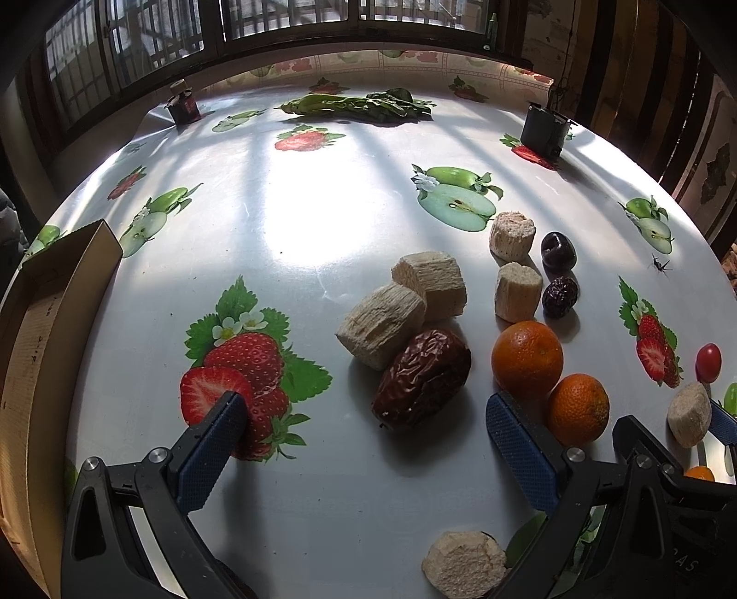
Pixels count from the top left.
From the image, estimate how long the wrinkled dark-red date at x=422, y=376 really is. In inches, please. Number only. 1.7
